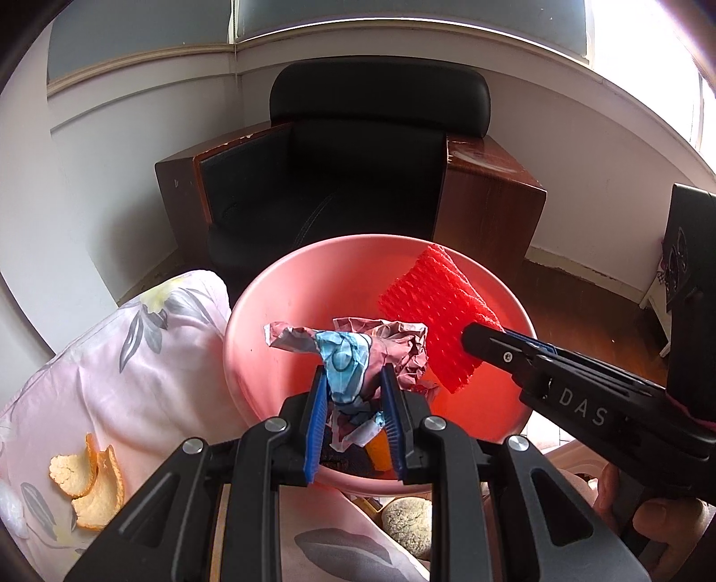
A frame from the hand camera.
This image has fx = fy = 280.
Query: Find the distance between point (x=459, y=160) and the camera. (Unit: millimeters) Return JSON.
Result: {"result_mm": 401}
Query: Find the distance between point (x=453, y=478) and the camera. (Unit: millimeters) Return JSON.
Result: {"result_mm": 54}
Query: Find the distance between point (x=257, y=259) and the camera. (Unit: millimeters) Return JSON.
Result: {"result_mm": 572}
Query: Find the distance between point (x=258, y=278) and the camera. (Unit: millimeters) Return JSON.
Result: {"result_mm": 211}
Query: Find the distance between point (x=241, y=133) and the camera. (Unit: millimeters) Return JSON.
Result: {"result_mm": 701}
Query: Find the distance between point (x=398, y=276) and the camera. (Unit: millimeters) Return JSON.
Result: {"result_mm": 286}
